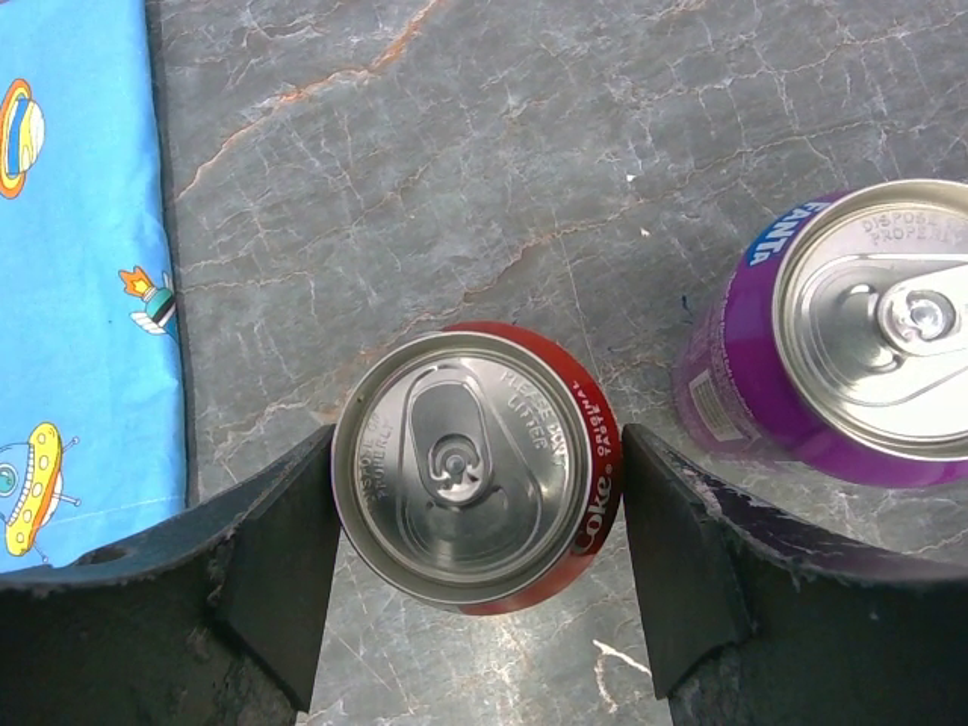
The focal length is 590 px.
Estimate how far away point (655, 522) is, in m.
0.087
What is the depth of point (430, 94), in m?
0.260
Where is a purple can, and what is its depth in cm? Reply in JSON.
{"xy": [825, 362], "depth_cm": 11.1}
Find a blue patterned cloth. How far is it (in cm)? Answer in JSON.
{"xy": [93, 416], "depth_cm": 25.2}
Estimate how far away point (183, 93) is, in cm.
28.1
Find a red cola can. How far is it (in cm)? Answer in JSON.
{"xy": [478, 446], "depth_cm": 11.8}
